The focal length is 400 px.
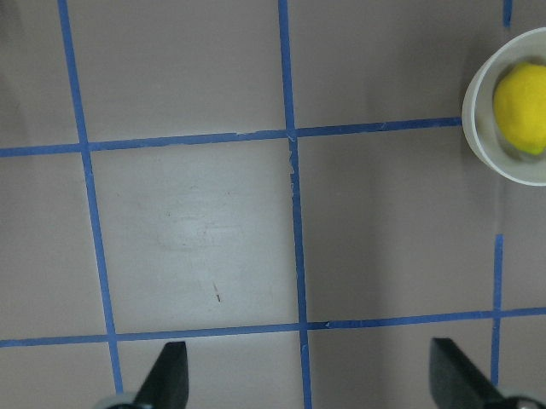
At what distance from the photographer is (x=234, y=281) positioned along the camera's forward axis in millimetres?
485

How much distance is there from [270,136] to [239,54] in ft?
0.32

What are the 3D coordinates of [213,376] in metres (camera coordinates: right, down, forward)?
(-0.079, 0.219, 0.508)

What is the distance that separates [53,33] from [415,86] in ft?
1.33

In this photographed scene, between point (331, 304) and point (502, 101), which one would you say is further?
point (331, 304)

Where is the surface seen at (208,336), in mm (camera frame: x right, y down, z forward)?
(-84, 165, 498)

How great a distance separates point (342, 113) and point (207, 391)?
15.24 inches

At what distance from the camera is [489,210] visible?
0.47 m

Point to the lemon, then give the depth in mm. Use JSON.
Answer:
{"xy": [520, 114], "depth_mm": 397}

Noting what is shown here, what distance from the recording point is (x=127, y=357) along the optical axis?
504 mm

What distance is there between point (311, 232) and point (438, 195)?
15.5 centimetres

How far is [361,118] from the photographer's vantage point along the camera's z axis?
1.475 ft

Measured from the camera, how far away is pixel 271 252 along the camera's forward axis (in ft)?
1.57

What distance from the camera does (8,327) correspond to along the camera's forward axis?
498 millimetres

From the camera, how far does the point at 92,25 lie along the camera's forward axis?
1.425ft

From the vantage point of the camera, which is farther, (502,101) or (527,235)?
(527,235)

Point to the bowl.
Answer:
(476, 129)

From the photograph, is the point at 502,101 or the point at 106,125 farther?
the point at 106,125

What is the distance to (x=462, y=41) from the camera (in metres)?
0.44
